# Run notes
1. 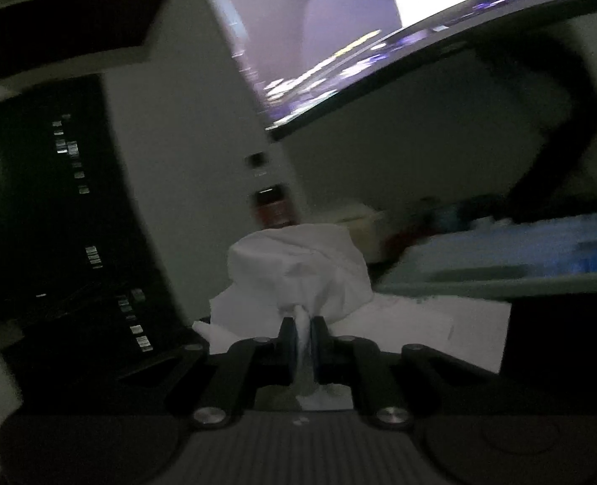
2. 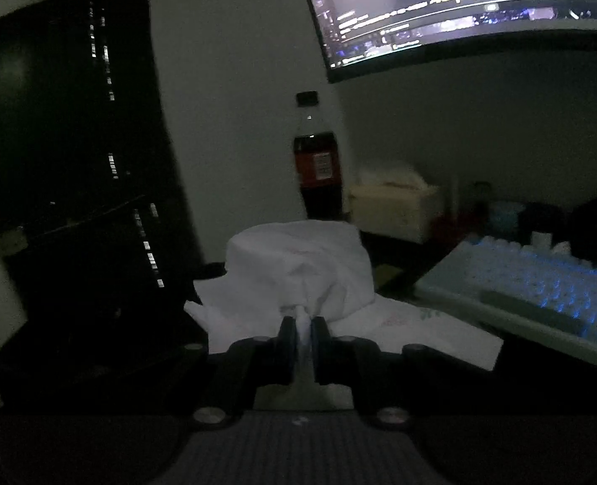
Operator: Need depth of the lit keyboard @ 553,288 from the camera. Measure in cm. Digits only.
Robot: 23.2
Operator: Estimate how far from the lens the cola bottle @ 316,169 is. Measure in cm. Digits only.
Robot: 39.6
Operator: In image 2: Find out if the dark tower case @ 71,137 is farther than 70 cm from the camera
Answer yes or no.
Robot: yes
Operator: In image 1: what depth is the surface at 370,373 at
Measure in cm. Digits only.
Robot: 7.0
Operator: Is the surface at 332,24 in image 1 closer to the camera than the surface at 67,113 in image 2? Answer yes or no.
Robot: yes
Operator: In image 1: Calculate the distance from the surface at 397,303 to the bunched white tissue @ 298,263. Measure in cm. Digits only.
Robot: 5.6
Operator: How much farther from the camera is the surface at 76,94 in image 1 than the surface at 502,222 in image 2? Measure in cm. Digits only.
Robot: 67.6
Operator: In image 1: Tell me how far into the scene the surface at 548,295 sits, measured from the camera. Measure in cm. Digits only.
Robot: 22.2
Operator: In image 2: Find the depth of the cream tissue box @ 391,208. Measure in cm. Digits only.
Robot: 46.7
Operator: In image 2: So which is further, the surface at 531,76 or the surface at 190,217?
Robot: surface at 190,217
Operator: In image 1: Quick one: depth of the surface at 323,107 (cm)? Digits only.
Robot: 38.4
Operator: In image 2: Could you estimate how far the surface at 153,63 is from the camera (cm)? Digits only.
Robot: 102.9
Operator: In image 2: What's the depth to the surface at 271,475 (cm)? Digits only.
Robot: 4.0
